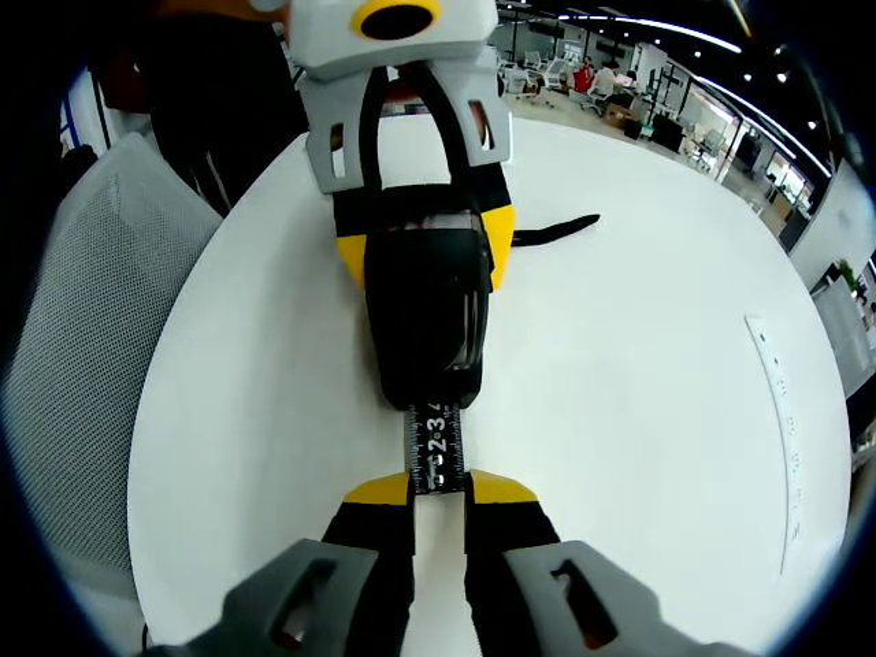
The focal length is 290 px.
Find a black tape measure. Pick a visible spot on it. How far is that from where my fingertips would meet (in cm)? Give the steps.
Where the fingertips would meet: pixel (452, 469), depth ~ 12.5 cm
Black tape measure: pixel (433, 427), depth ~ 11.9 cm
Forward = object depth - fingertip depth = 11.9 - 12.5 = -0.6 cm
Right of the fingertips ~ -0.8 cm
Down from the fingertips ~ -2.3 cm
Distance = sqrt(forward**2 + right**2 + down**2) = sqrt((-0.6)**2 + (-0.8)**2 + (-2.3)**2) = 2.5 cm
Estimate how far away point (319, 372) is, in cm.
15.1
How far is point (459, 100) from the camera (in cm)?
10.4
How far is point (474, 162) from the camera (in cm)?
12.2
